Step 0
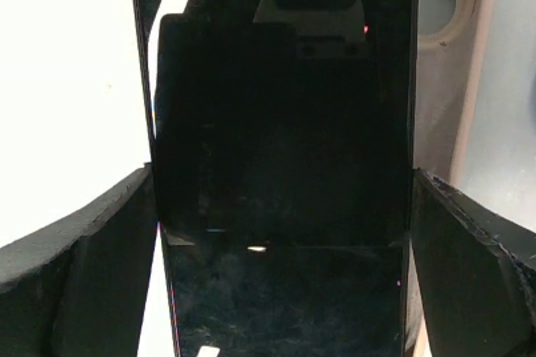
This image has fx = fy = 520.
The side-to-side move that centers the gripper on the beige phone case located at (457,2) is 5 cm right.
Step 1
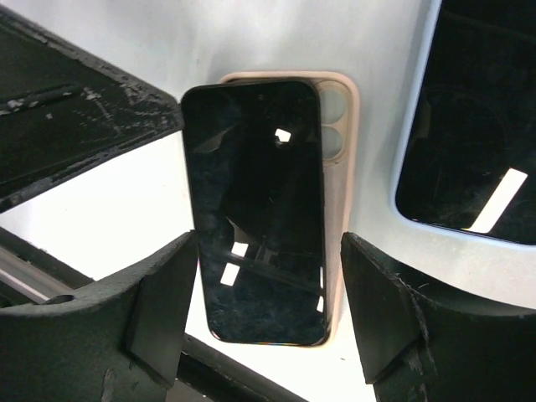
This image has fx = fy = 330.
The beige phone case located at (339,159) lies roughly 6 cm from the fingertips.
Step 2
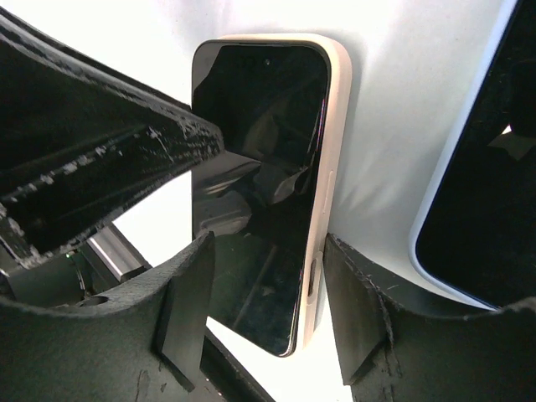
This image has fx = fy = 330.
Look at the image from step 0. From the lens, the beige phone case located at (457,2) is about 14 cm away.
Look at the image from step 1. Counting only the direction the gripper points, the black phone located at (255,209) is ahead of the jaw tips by 3 cm.
